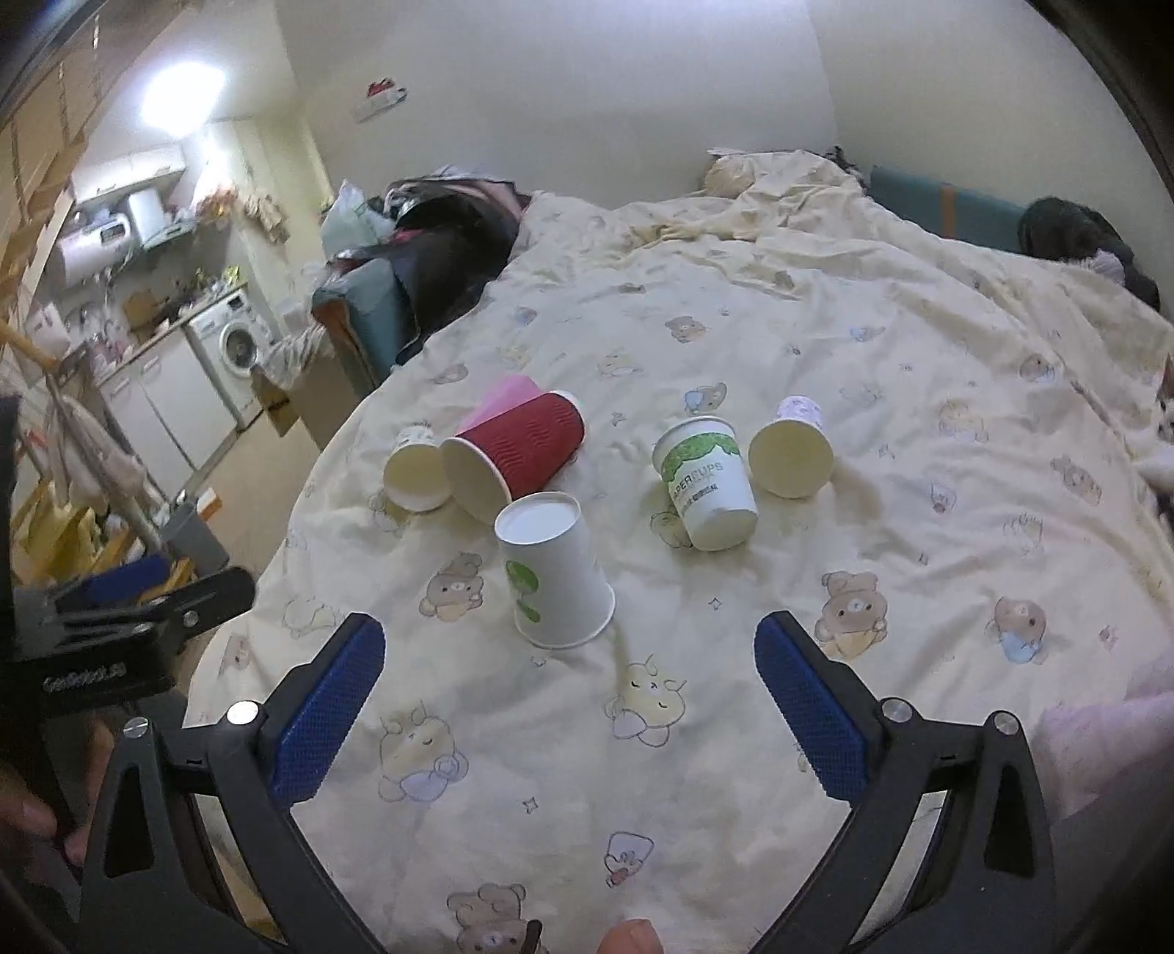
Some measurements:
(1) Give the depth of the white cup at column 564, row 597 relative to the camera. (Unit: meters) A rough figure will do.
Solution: The depth is 0.27 m.
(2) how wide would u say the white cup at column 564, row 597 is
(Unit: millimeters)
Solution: Close to 54 mm.
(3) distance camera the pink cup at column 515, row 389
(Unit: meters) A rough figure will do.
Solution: 0.45 m or so.
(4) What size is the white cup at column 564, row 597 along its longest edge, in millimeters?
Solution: I make the white cup at column 564, row 597 about 102 mm.
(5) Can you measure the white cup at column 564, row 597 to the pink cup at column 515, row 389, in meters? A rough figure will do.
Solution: approx 0.26 m
